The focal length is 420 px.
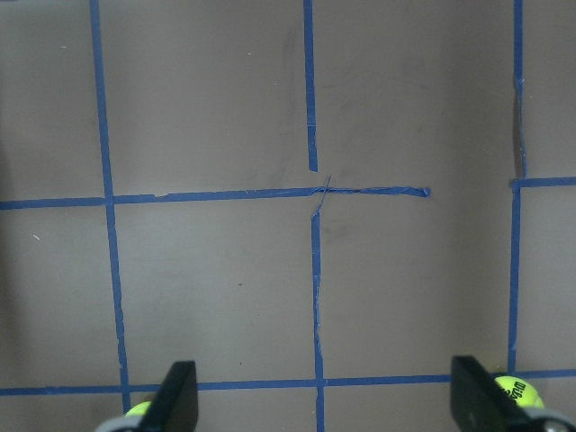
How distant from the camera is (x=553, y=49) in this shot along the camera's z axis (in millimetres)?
470

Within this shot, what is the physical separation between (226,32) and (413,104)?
229 millimetres

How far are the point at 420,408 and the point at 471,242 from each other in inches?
8.55

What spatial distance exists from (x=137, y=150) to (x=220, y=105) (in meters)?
0.112

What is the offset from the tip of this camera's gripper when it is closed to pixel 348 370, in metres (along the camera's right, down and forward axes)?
(0.062, 0.132, 0.358)

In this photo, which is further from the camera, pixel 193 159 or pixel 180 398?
pixel 193 159

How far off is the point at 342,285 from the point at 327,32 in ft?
0.965

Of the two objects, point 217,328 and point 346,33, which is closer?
point 346,33

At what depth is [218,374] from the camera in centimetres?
52.1

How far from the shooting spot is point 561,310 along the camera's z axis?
0.506m

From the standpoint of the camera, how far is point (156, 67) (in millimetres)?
479

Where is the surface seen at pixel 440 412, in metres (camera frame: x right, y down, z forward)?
(0.190, 0.245, 0.523)

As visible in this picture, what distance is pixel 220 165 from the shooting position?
1.610 ft

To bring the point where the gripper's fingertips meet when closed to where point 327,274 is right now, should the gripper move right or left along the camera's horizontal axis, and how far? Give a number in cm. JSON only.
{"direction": "right", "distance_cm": 3.4}

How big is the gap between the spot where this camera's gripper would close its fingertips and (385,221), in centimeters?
35.5

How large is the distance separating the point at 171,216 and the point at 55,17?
26.1 centimetres

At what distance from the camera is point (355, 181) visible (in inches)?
19.34

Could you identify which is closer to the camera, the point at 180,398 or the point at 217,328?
the point at 180,398

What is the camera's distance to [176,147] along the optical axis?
19.25 inches

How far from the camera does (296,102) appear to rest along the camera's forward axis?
1.579ft

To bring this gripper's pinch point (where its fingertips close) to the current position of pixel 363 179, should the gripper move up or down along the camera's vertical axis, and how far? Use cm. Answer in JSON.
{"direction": "up", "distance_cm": 10.2}

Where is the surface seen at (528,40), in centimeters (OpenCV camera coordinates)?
(27.1, -20.0, 47.0)

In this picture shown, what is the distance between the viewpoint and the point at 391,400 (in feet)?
1.714

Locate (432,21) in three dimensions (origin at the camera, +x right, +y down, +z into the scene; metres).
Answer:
(0.161, -0.221, 0.469)

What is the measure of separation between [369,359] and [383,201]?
0.197 m
